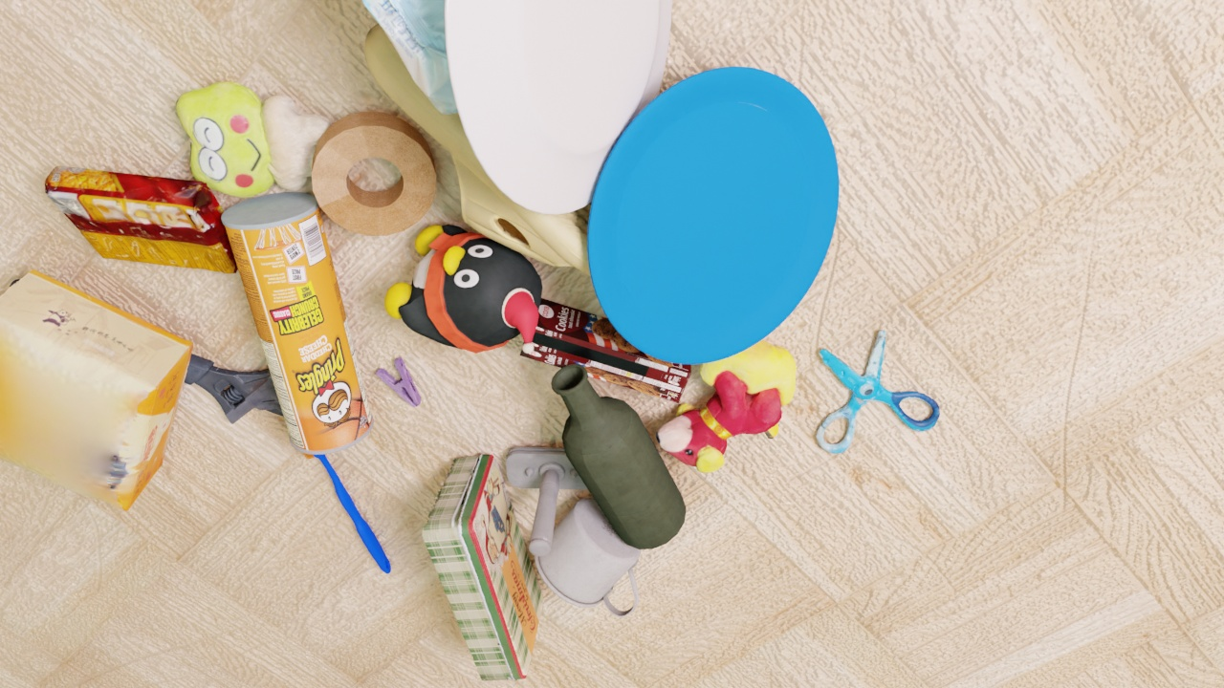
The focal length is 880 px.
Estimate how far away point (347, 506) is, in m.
0.877
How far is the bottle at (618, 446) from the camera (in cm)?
77.1
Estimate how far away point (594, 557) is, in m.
0.814
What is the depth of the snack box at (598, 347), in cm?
75.5
